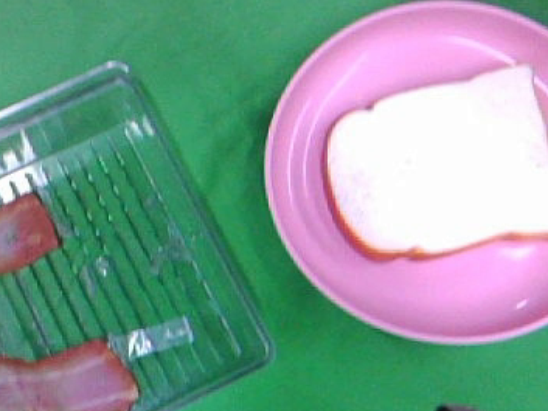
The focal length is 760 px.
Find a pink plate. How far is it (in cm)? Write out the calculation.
Pixel: (495, 290)
Opposite edges: (451, 0), (451, 343)
Span in pixels = 343 - 0 = 343 px
Real span ≈ 20.2 cm
Distance from the camera = focal length * real span / span in pixels = 760 * 20.2 / 343 = 44.8 cm
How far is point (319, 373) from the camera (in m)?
0.450
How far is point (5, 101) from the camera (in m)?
0.488
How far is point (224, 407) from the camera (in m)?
0.447
